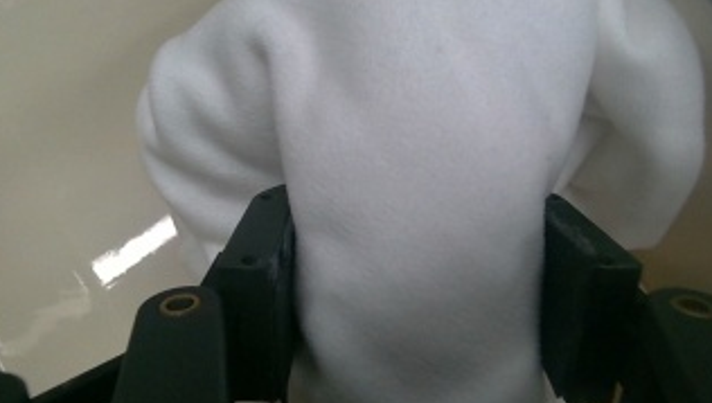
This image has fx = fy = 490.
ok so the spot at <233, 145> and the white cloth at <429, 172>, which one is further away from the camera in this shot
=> The spot at <233, 145>
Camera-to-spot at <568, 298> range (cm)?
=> 7.9 centimetres
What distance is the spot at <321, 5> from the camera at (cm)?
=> 8.9 centimetres
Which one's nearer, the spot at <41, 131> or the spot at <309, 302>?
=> The spot at <309, 302>
